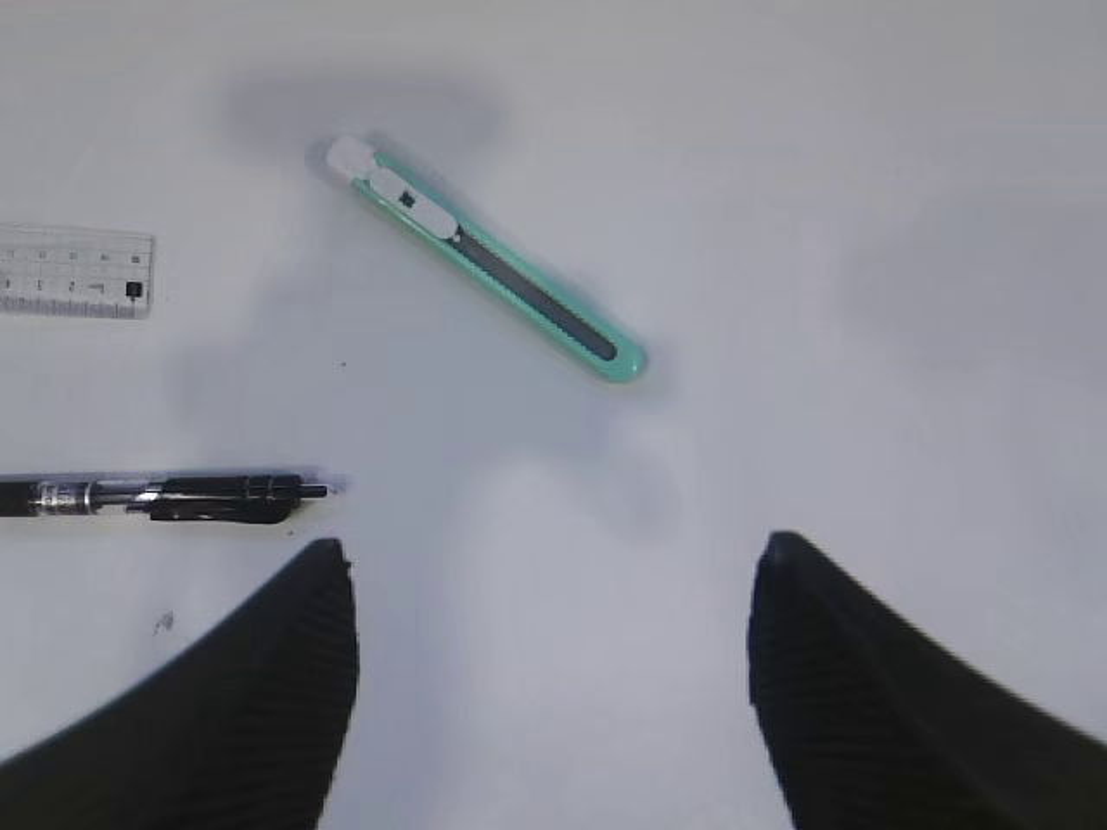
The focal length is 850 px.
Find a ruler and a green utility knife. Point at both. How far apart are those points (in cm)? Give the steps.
Ruler: pixel (59, 272), depth ≈ 29.3 cm
Green utility knife: pixel (371, 172), depth ≈ 28.6 cm
Offset in the image plane ≈ 11.2 cm
Depth offset = 29.3 − 28.6 = 0.7 cm
Total distance = √(offset in the image plane² + depth offset²) = √(11.2² + 0.7²) = 11.2 cm
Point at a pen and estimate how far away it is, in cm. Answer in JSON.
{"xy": [248, 500], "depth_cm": 27.7}
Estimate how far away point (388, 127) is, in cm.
30.0
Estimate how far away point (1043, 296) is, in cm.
29.9
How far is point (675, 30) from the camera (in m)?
0.305
